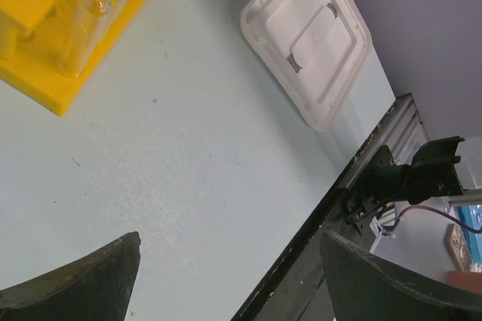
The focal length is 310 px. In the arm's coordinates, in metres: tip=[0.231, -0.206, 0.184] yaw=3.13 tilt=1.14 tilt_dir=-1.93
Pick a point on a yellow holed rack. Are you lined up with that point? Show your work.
Yellow holed rack: at (18, 48)
Where the gripper would land if lowered straight down: (117, 231)
Offset right in the picture ≈ -0.090 m
Offset up in the picture ≈ 0.145 m
Picture right, in the arm's axes = (cos(yaw), sin(yaw)) = (cos(3.13), sin(3.13)) = (-1.000, 0.012)
Picture up, in the arm's axes = (-sin(yaw), cos(yaw)) = (-0.012, -1.000)
Move = offset right × picture right + offset up × picture up = -0.090 × (-1.000, 0.012) + 0.145 × (-0.012, -1.000) = (0.088, -0.146) m
Target = tip + move = (0.231, -0.206) + (0.088, -0.146) = (0.319, -0.352) m
Length of the move = √(0.088² + (-0.146)²) = 0.170 m
Lined up (within 0.02 m)? 0.170 ≥ 0.02, so no
